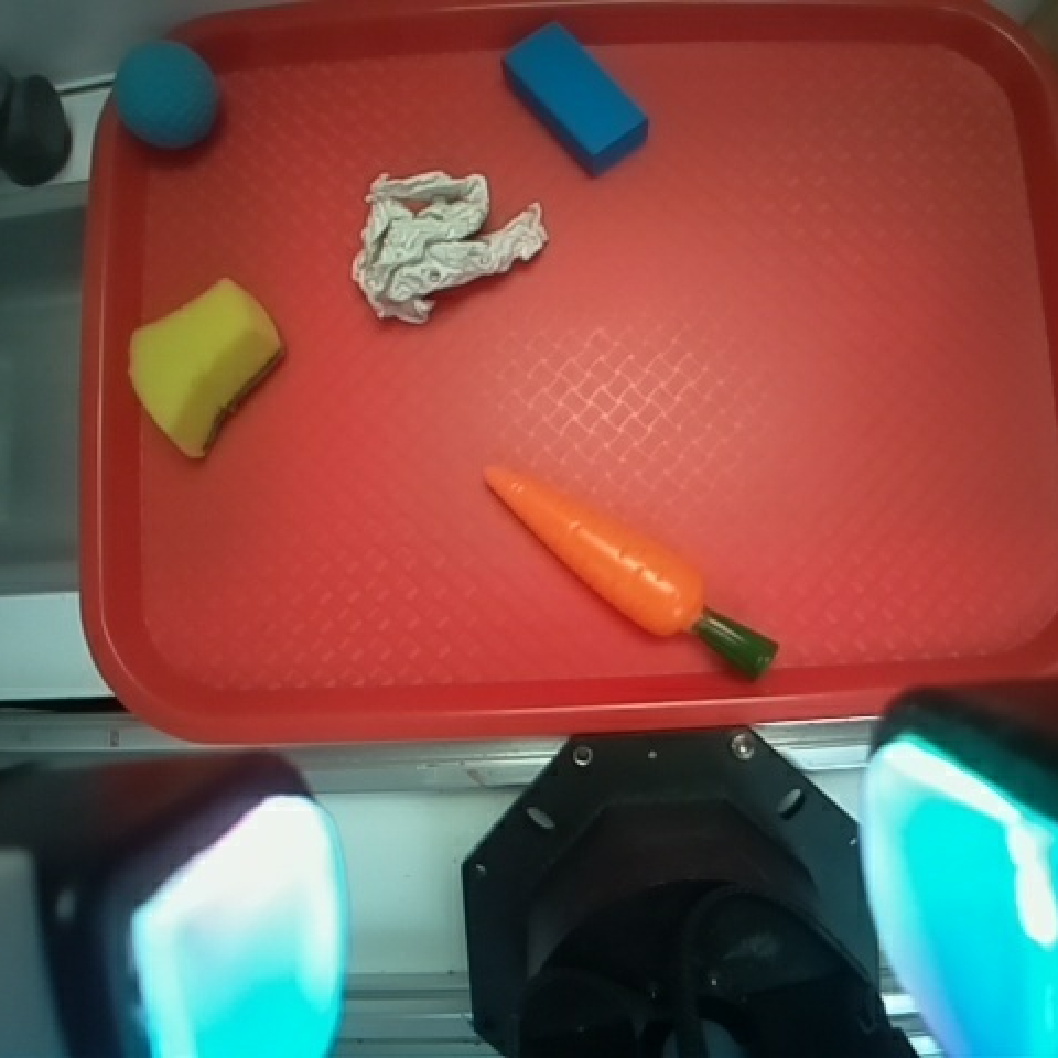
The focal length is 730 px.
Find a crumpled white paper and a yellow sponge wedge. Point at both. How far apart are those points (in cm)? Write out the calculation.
Crumpled white paper: at (437, 241), depth ≈ 26.5 cm
Yellow sponge wedge: at (201, 364), depth ≈ 26.1 cm
Difference across the image ≈ 9.8 cm
Depth difference = 26.5 − 26.1 = 0.4 cm
Distance = √(difference across the image² + depth difference²) = √(9.8² + 0.4²) = 9.8 cm
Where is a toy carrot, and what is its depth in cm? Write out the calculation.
Location: (613, 563)
Opposite edges: (487, 470), (767, 669)
Apparent size = √((767 − 487)² + (669 − 470)²) = 344 px
Actual size ≈ 13.2 cm
Depth = focal length × actual size ÷ apparent size = 730 × 13.2 ÷ 344 = 28.0 cm
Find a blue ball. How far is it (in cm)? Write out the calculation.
Location: (168, 93)
Opposite edges: (113, 94), (219, 94)
Apparent size = 219 − 113 = 106 px
Actual size ≈ 4.1 cm
Depth = focal length × actual size ÷ apparent size = 730 × 4.1 ÷ 106 = 28.2 cm
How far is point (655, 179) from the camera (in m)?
0.299
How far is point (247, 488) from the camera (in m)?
0.288
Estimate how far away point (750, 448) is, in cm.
29.3
